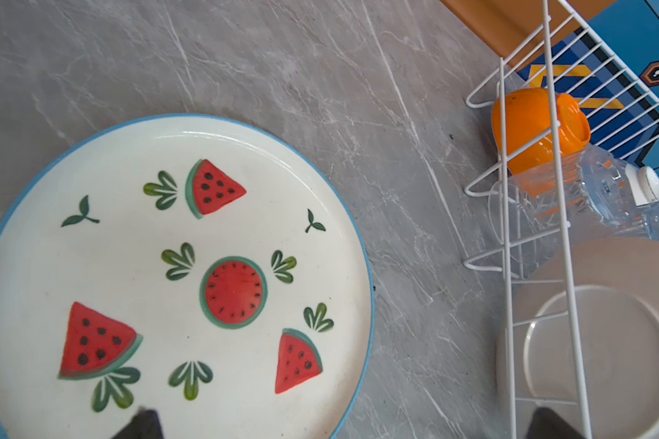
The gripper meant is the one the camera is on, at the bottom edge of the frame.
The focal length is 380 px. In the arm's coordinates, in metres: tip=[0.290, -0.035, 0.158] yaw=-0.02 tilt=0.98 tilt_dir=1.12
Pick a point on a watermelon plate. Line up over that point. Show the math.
Watermelon plate: at (173, 316)
Where the gripper would land: (206, 407)
Gap right in the image ≈ -0.023 m
Gap up in the image ≈ 0.044 m
Image right, in the arm's axes = (cos(yaw), sin(yaw)) = (cos(-0.02), sin(-0.02)) = (1.000, -0.020)
Image up, in the arm's axes = (-sin(yaw), cos(yaw)) = (0.020, 1.000)
Move = gap right × image right + gap up × image up = -0.023 × (1.000, -0.020) + 0.044 × (0.020, 1.000) = (-0.022, 0.044) m
Goal = tip + move = (0.290, -0.035) + (-0.022, 0.044) = (0.268, 0.009) m
Distance to move = √((-0.022)² + 0.044²) = 0.049 m
Lined up before the move (within 0.02 m)? 0.049 ≥ 0.02, so no
